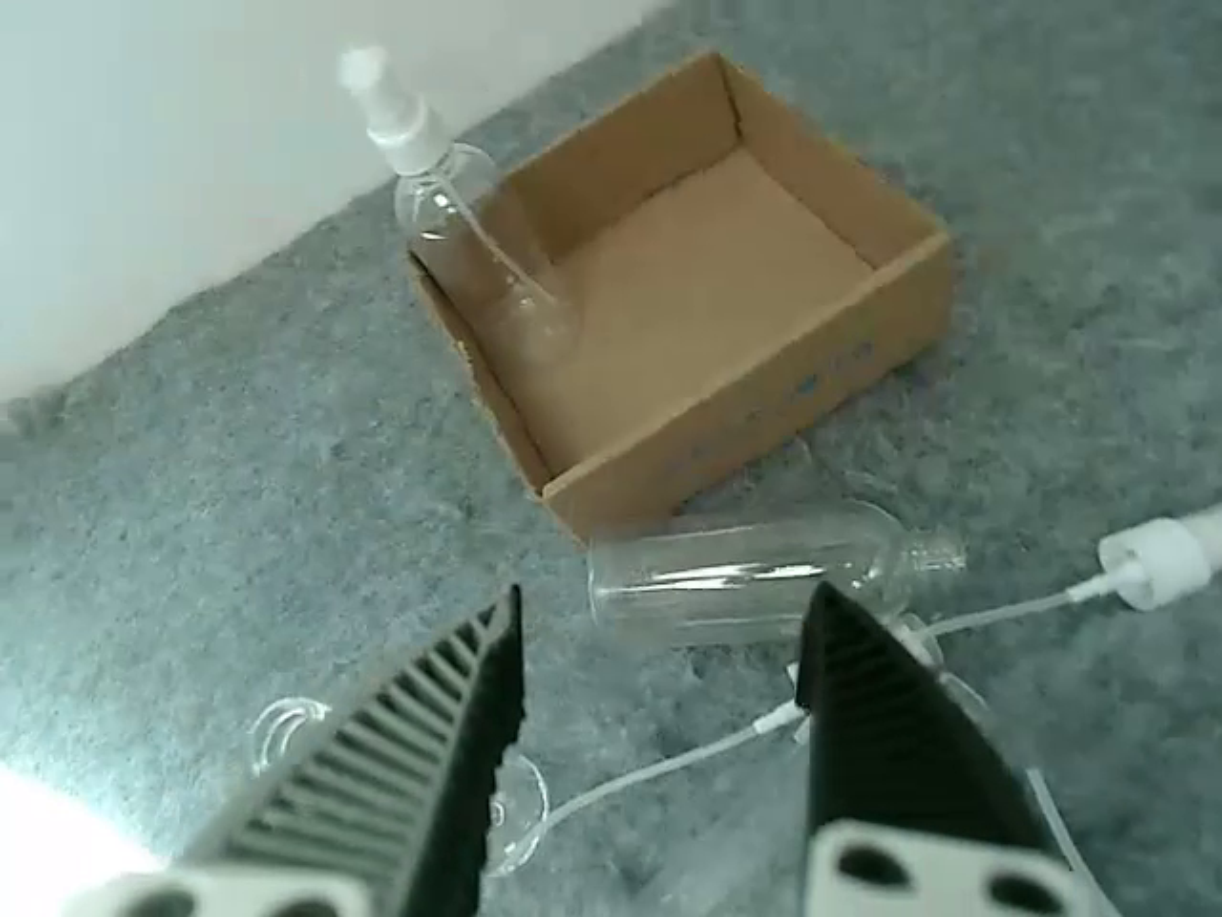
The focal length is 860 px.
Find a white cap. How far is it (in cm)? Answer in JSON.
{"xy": [409, 132], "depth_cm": 28.8}
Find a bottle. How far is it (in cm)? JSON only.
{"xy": [464, 220], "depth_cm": 32.1}
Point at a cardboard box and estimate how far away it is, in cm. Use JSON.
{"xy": [753, 277], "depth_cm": 36.1}
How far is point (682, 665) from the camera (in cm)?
29.0
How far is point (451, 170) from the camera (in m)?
0.308
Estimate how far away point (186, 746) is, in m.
0.342
